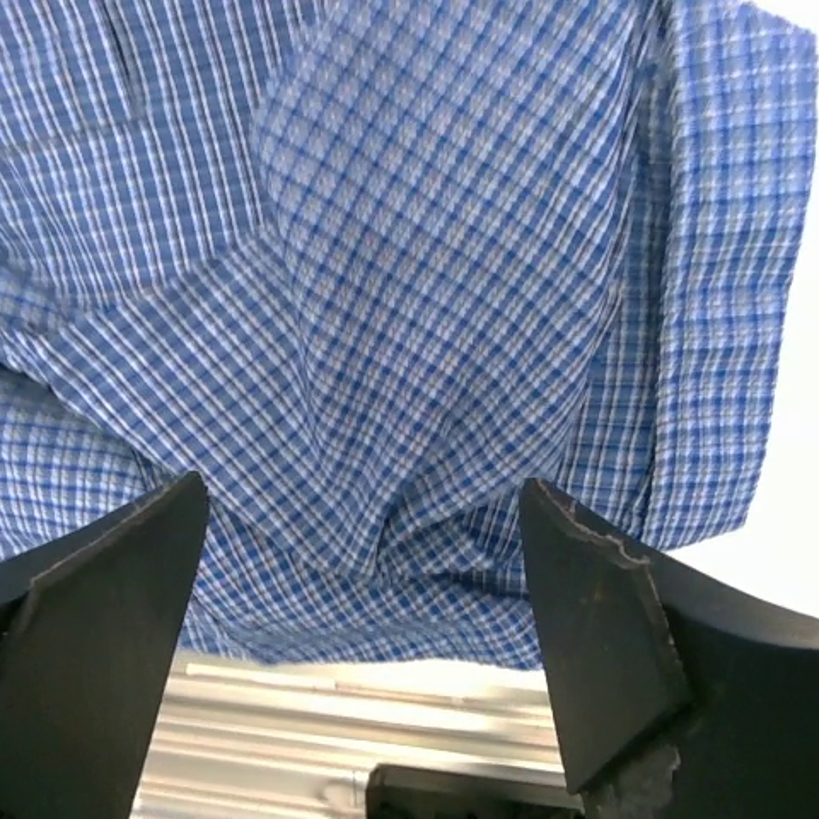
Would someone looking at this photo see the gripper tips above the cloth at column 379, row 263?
no
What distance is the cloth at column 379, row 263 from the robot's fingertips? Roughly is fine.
about 0.09 meters
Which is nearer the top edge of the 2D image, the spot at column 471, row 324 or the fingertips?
the spot at column 471, row 324
